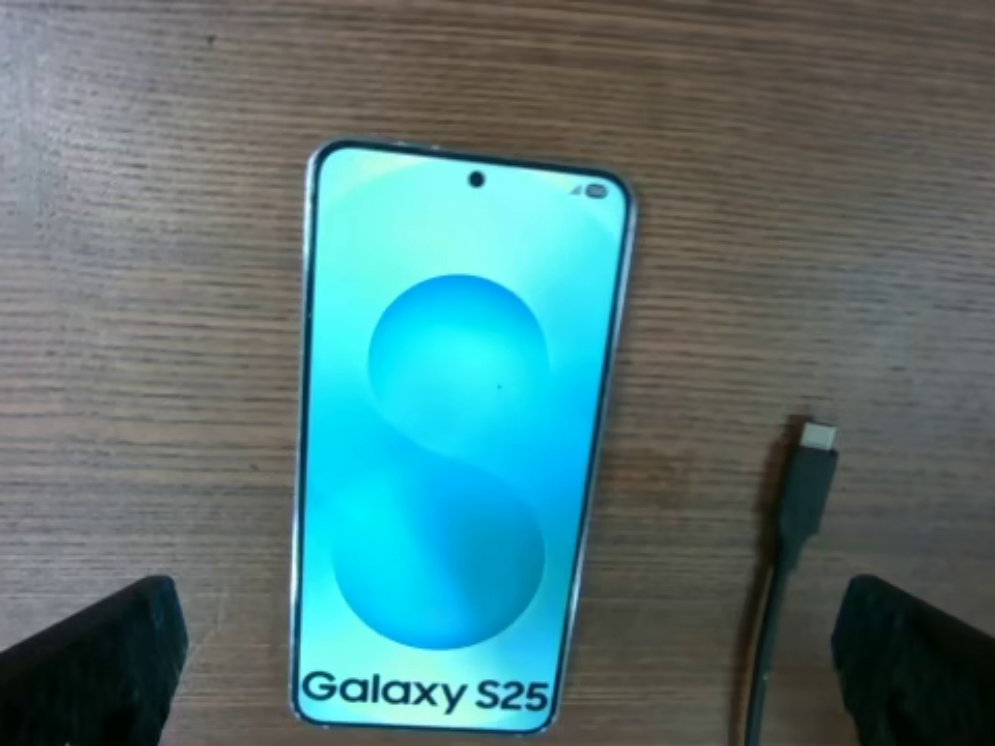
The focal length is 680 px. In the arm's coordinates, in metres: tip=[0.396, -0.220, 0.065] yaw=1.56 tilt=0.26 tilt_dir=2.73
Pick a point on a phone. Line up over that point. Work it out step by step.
Phone: at (465, 251)
Where the gripper would land: (482, 461)
Gap right in the image ≈ -0.004 m
Gap up in the image ≈ 0.048 m
Image right, in the arm's axes = (cos(yaw), sin(yaw)) = (cos(1.56), sin(1.56)) = (0.011, 1.000)
Image up, in the arm's axes = (-sin(yaw), cos(yaw)) = (-1.000, 0.011)
Move = gap right · image right + gap up · image up = -0.004 · (0.011, 1.000) + 0.048 · (-1.000, 0.011) = (-0.048, -0.003) m
Goal = tip + move = (0.396, -0.220) + (-0.048, -0.003) = (0.348, -0.223) m
Distance to move = √((-0.048)² + (-0.003)²) = 0.048 m
Lined up before moving (within 0.02 m)? 0.048 ≥ 0.02, so no
